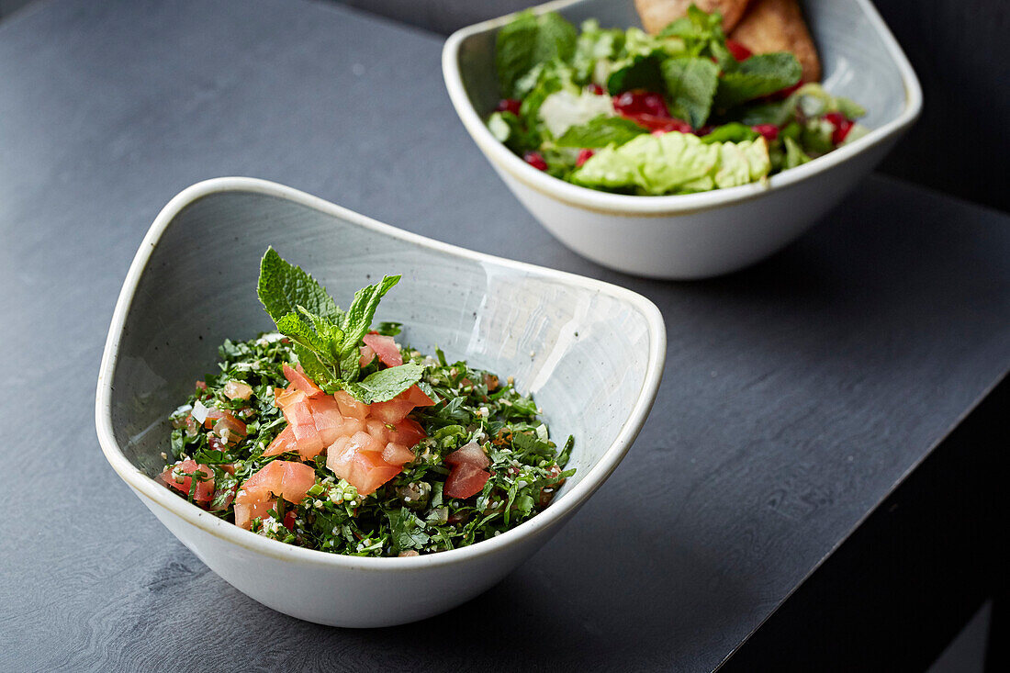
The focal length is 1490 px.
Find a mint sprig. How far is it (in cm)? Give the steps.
Position in the image: (330, 330)
Edge pixels: (261, 262), (396, 395)
Size in the image = √((396 − 261)² + (395 − 262)²) = 190 px
Physical size ≈ 6.0 cm
Depth = focal length × physical size ÷ size in the image = 1490 × 6.0 ÷ 190 = 47.1 cm
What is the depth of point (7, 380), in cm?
59.9
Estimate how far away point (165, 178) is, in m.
0.73
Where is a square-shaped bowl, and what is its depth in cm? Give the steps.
Position in the image: (434, 308)
Edge pixels: (107, 348), (648, 409)
Size in the image = √((648 − 107)² + (409 − 348)²) = 544 px
Physical size ≈ 18.7 cm
Depth = focal length × physical size ÷ size in the image = 1490 × 18.7 ÷ 544 = 51.2 cm
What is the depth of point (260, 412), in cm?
49.5
